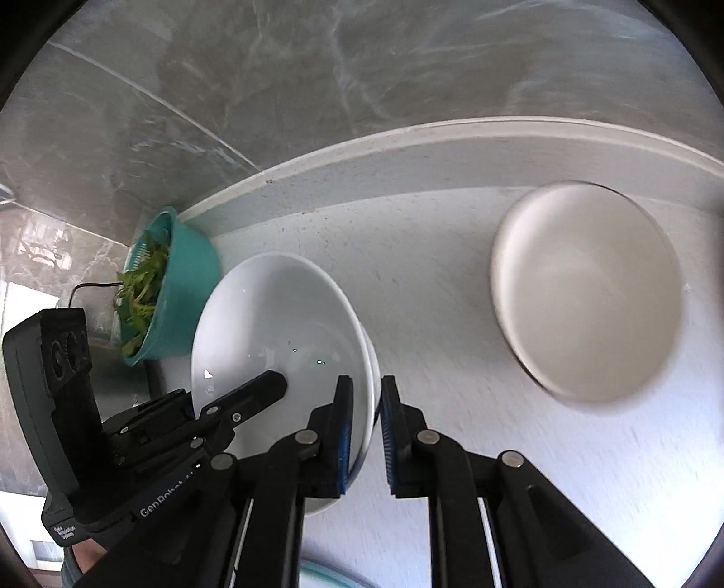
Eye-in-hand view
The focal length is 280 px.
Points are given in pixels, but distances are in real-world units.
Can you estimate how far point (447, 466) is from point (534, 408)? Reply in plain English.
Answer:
The straight-line distance between point (534, 408) and point (447, 466) is 120 millimeters.
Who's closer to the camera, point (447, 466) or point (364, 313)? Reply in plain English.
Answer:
Looking at point (447, 466) and point (364, 313), what sits nearer the lens is point (447, 466).
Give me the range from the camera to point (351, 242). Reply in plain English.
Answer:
Relative to the camera, point (351, 242) sits at a depth of 229 millimeters.
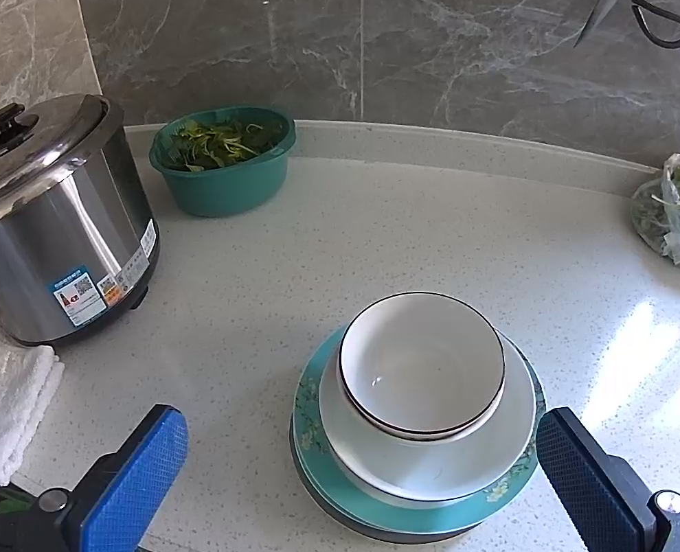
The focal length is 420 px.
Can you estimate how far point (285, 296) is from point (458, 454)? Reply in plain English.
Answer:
The straight-line distance between point (458, 454) and point (285, 296) is 274 millimeters.
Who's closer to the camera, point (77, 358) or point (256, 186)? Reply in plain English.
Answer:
Looking at point (77, 358) and point (256, 186), what sits nearer the lens is point (77, 358).
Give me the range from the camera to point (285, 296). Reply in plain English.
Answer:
Relative to the camera, point (285, 296) sits at a depth of 463 millimeters.
